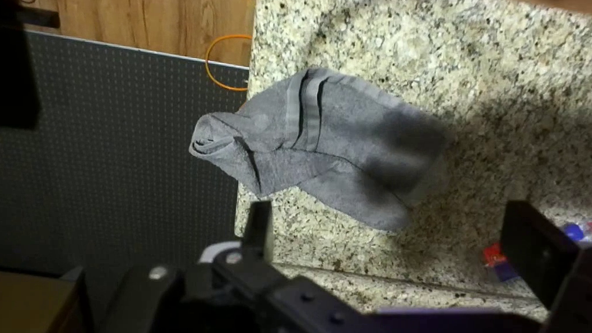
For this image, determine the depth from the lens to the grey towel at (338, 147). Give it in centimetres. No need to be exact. Approx. 67 centimetres.
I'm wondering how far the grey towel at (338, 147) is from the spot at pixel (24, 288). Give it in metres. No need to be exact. Approx. 1.83 metres.
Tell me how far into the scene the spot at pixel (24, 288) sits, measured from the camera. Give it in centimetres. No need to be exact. Approx. 189 centimetres.
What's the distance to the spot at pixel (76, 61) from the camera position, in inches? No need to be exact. Approx. 60 inches.
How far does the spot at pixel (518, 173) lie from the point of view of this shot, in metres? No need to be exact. Approx. 0.71 metres.
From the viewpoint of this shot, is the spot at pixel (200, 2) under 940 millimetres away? No.
